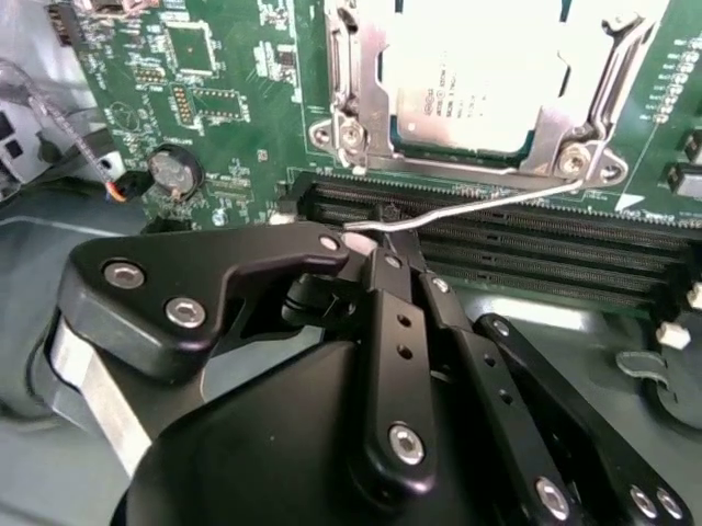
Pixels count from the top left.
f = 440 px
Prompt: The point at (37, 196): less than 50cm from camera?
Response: Yes

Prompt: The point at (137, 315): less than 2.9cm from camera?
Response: No

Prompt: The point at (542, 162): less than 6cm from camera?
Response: No

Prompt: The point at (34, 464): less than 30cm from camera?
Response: Yes

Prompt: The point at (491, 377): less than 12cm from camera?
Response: Yes

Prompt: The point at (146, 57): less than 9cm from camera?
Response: No

